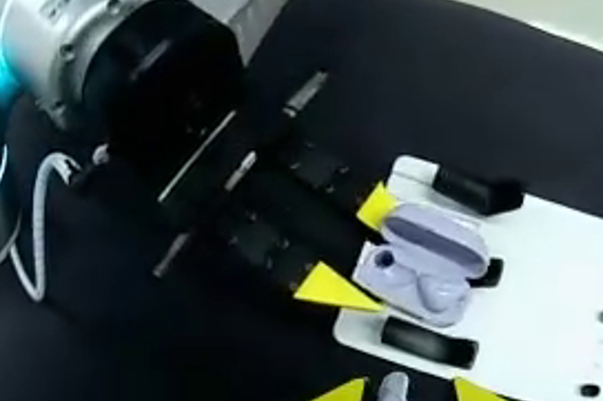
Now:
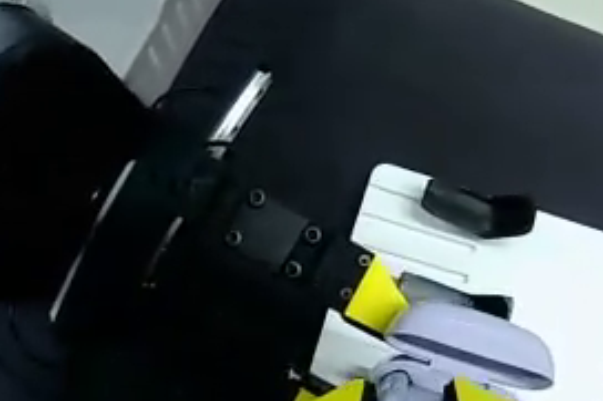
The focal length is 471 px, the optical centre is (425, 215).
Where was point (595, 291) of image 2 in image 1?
[579, 263]
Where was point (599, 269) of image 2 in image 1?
[583, 245]
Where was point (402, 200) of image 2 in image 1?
[417, 184]
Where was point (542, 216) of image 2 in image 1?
[529, 198]
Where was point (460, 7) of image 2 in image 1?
[472, 29]
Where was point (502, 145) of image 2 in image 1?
[503, 142]
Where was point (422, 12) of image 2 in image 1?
[440, 33]
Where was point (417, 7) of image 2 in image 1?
[436, 30]
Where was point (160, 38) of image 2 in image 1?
hidden
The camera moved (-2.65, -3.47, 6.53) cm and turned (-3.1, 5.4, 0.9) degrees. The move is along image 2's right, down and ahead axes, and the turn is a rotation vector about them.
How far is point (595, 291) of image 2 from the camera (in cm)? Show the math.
Match in image 1: (579, 263)
Lens distortion: too large to triangulate
Depth by eye ≈ 30.7 cm
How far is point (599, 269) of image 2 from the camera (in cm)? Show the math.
Match in image 1: (583, 245)
Lens distortion: too large to triangulate
Depth by eye ≈ 31.1 cm
